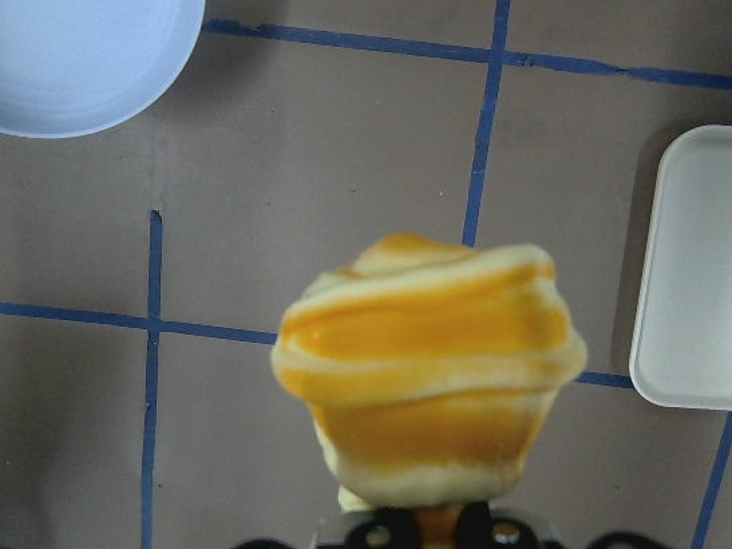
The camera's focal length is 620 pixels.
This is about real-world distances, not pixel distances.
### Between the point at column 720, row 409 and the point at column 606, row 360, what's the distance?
4.0 inches.

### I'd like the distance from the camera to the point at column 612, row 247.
18.8 inches.

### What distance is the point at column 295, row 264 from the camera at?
19.6 inches.

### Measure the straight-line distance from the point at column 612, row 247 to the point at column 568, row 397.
5.1 inches.

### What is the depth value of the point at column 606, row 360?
19.7 inches.

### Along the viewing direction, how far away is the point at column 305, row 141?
18.6 inches.

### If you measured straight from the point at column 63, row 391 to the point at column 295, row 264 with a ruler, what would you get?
9.2 inches.

